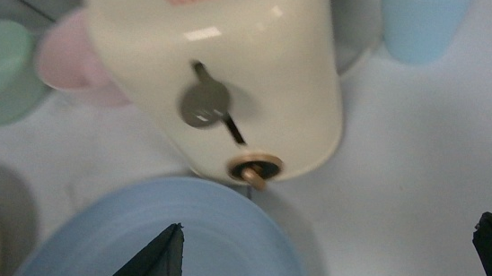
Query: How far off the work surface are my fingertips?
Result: about 18.8 centimeters
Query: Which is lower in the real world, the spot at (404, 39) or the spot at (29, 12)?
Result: the spot at (404, 39)
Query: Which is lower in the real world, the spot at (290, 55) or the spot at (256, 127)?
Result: the spot at (256, 127)
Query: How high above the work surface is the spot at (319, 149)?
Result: about 7.3 centimeters
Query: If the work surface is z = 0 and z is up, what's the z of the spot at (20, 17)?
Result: about 6.9 centimeters
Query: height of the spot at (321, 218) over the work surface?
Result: about 0.0 centimeters
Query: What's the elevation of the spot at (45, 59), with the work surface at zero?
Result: about 4.7 centimeters
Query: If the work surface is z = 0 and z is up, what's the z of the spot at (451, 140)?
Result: about 0.0 centimeters
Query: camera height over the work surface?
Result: about 28.6 centimeters
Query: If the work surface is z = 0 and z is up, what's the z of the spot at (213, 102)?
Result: about 15.3 centimeters
